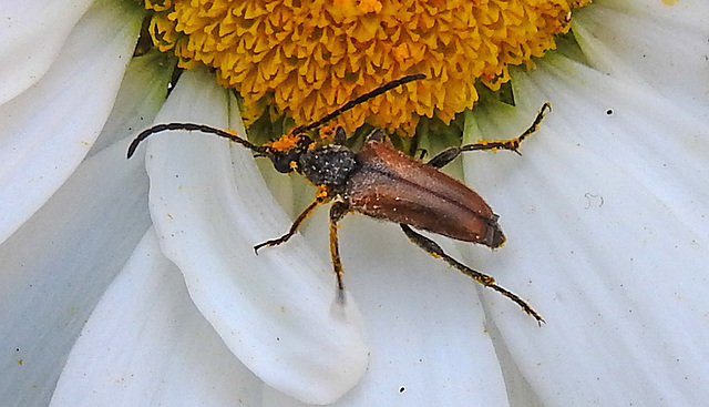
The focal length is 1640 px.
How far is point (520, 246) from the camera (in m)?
0.061
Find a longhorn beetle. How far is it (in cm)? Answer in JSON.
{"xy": [383, 186], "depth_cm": 6.0}
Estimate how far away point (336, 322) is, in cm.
5.7
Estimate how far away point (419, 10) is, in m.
0.059
